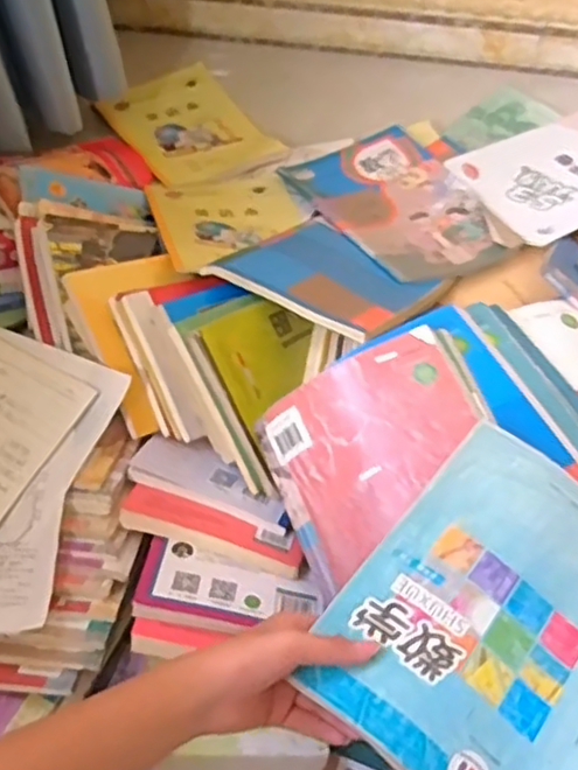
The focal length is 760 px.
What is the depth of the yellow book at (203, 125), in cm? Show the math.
Edge pixels: (97, 105), (286, 153)
Real size ≈ 26.6 cm
Apparent size = √((286 − 97)² + (153 − 105)²) = 195 px
Depth = focal length × real size / apparent size = 760 × 26.6 / 195 = 103.7 cm
